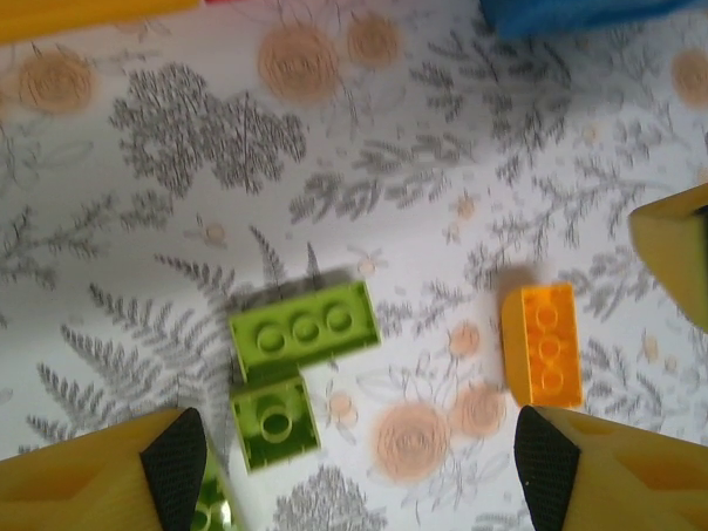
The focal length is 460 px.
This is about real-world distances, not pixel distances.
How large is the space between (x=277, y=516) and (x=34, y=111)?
207mm

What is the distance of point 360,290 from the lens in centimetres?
21.4

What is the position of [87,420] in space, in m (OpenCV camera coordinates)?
(-0.112, 0.065, 0.189)

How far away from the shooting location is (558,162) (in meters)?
0.26

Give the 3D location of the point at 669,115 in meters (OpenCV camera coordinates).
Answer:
(0.201, -0.095, 0.287)

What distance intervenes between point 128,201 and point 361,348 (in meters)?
0.12

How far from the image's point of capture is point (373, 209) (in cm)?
22.9

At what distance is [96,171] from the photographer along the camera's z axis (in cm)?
19.4

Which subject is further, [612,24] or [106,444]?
[612,24]

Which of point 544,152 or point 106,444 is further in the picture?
point 544,152

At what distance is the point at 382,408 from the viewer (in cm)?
22.6

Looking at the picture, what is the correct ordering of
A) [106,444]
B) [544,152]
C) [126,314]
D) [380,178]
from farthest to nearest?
[544,152] > [380,178] > [126,314] > [106,444]

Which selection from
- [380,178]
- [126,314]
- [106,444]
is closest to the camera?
[106,444]

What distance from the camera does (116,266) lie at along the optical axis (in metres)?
0.20

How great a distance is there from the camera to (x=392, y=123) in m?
0.23

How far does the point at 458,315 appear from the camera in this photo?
24.0cm

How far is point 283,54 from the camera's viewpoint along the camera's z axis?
21.9cm

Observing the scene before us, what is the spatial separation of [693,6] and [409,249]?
213mm

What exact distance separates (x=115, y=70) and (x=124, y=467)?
18.9 cm

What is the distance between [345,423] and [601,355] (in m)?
0.16

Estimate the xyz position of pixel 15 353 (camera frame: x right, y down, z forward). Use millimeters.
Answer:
(-138, 36, 183)

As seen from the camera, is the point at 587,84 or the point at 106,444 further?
the point at 587,84

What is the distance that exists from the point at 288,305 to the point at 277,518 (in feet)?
0.32
